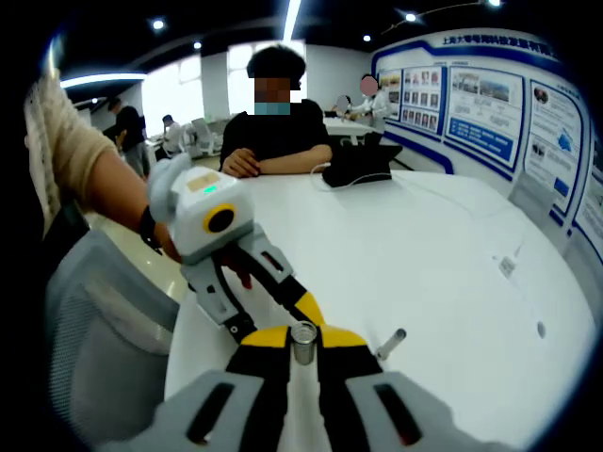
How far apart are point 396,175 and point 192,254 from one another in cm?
66.6

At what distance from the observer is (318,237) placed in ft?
1.149

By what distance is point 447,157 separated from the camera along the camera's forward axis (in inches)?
80.18

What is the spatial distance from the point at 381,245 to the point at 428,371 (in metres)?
0.225

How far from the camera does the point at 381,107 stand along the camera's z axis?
77.43 inches

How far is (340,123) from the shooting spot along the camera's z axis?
79.51 inches

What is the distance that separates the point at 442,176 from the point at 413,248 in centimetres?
57.7

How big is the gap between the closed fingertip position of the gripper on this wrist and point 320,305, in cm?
11.9

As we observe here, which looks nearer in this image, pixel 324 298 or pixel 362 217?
pixel 324 298

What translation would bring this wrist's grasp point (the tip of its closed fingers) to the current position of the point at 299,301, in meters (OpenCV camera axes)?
(-0.009, -0.003, 0.037)

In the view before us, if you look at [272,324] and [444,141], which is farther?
[444,141]

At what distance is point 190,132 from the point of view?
10.765 feet

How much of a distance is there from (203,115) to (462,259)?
4891 mm

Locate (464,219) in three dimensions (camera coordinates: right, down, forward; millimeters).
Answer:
(425, -35, 399)

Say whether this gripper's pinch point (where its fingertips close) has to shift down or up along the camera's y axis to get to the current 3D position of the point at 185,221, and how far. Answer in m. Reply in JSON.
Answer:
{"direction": "up", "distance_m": 0.069}

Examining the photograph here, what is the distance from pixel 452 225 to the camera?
1.244 ft

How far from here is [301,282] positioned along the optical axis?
0.271 meters

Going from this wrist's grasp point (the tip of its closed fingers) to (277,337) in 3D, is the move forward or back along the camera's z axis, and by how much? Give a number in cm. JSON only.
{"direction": "back", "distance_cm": 3.9}

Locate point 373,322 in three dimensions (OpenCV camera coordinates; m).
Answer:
(0.084, 0.110, 0.215)

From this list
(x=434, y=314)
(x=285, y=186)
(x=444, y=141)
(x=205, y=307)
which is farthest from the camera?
(x=444, y=141)

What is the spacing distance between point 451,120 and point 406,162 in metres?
1.353

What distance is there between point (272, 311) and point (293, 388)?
0.102m

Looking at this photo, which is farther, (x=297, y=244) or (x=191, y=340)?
(x=297, y=244)

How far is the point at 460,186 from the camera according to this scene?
0.589 metres

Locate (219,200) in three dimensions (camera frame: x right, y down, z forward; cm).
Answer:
(-5.8, -2.2, 12.4)

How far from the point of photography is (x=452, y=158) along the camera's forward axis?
1.930m

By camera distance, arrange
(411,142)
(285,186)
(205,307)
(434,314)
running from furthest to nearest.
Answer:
(411,142), (285,186), (434,314), (205,307)
